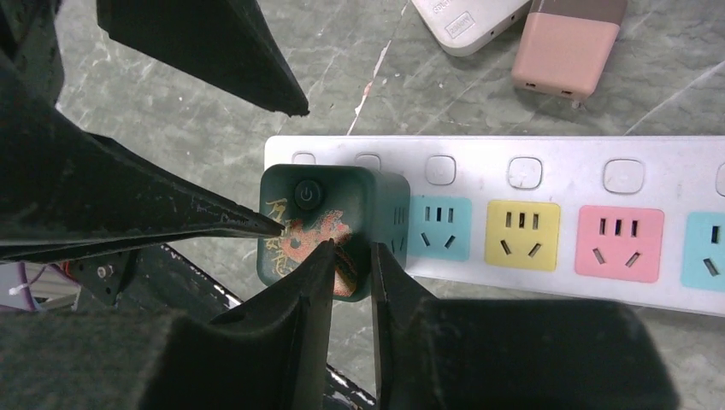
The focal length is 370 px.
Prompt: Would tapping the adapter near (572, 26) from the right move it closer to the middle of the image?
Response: yes

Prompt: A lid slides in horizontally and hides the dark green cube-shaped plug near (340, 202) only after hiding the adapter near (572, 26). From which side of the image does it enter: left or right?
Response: right

